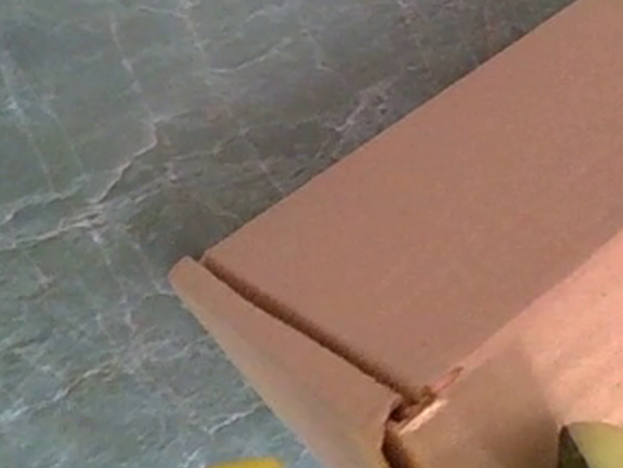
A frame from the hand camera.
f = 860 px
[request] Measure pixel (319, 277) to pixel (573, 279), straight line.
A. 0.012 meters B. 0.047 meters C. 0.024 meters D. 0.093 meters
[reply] B. 0.047 meters
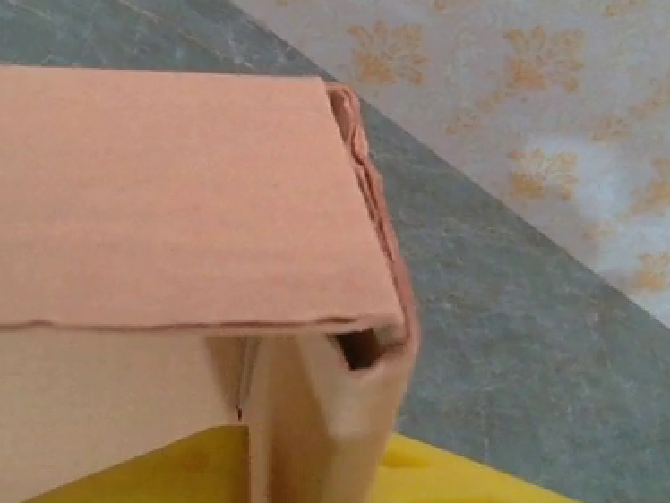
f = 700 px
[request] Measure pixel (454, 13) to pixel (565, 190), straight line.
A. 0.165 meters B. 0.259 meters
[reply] A. 0.165 meters
